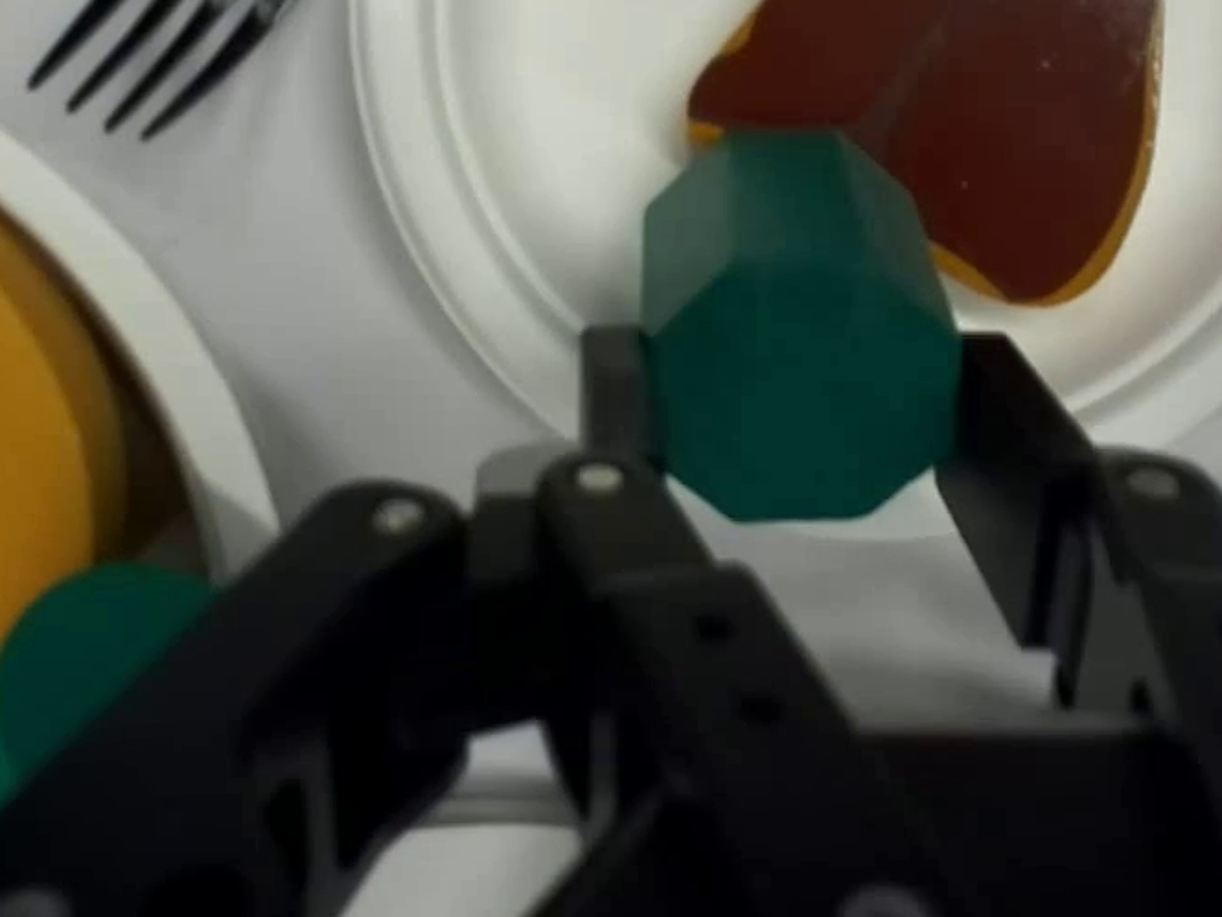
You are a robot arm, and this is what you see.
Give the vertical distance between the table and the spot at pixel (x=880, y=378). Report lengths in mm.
51

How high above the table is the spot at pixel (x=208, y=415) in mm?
59

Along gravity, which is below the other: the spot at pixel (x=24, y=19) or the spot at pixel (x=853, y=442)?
spot at pixel (x=24, y=19)

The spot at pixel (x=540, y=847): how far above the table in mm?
0

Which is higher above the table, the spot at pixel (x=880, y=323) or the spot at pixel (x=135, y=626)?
spot at pixel (x=135, y=626)

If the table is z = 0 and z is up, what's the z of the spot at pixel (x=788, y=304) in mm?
53

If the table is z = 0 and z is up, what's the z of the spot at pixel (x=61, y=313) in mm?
58

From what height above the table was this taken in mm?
206

